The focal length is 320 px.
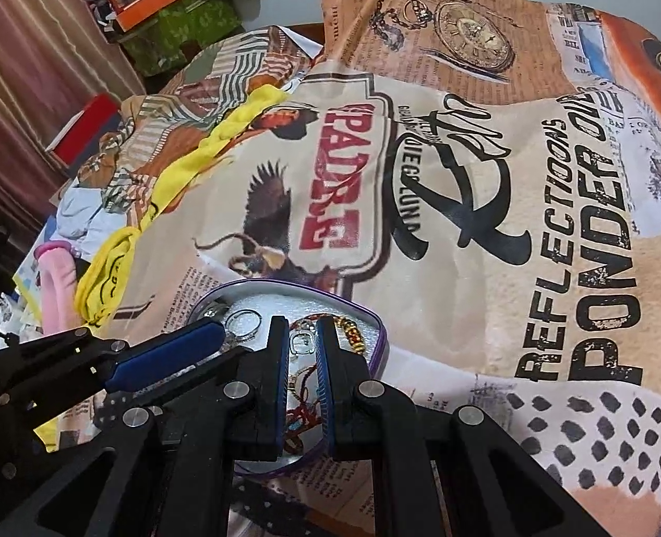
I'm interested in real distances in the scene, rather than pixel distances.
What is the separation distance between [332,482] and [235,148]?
9.51 inches

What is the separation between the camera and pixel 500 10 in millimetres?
364

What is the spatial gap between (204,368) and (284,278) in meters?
0.10

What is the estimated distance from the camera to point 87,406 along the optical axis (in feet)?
0.58

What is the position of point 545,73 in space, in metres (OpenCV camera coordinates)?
(0.328, -0.273, 0.328)

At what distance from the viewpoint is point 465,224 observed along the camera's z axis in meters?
0.18

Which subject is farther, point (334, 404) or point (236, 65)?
point (236, 65)

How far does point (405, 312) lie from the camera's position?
0.17 meters

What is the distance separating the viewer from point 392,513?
1.80 inches

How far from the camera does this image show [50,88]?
917mm

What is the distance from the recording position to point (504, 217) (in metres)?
0.17

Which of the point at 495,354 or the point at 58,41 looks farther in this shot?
the point at 58,41

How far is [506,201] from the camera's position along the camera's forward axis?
0.581 ft

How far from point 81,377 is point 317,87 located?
38.5 cm

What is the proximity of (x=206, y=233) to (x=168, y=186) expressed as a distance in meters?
0.20

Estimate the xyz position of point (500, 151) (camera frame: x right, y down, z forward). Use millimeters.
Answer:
(131, -85, 209)

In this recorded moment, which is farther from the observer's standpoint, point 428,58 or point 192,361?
point 428,58
